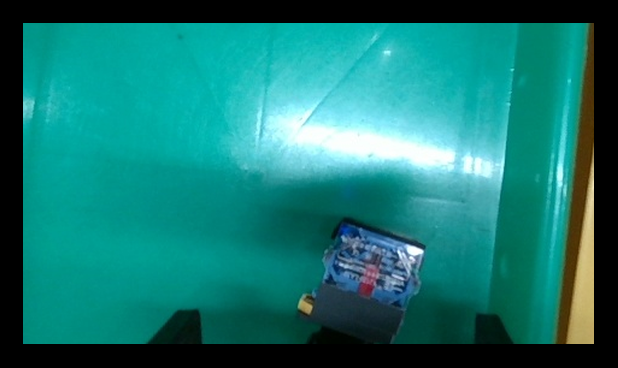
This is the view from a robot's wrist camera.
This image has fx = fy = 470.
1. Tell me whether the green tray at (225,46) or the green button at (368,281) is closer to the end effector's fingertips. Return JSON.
{"result": "green button"}
